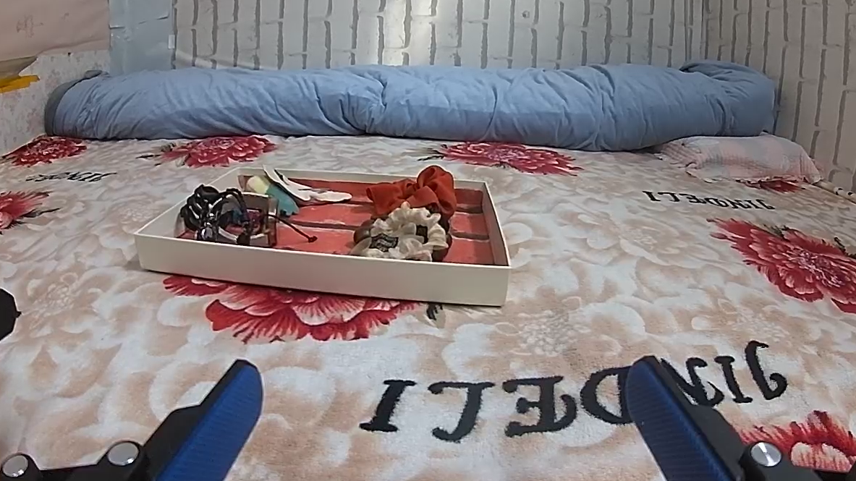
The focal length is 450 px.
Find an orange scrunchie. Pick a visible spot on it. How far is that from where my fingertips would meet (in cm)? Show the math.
Where the fingertips would meet: pixel (446, 352), depth ≈ 12.9 cm
Orange scrunchie: pixel (434, 187), depth ≈ 48.3 cm
Forward = object depth - fingertip depth = 48.3 - 12.9 = 35.4 cm
Right of the fingertips ≈ -1.0 cm
Down from the fingertips ≈ -8.2 cm
Straight-line distance = √(forward² + right² + down²) = √(35.4² + (-1.0)² + (-8.2)²) = 36.4 cm
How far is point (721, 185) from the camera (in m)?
0.755
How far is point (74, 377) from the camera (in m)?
0.201
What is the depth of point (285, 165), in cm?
69.7
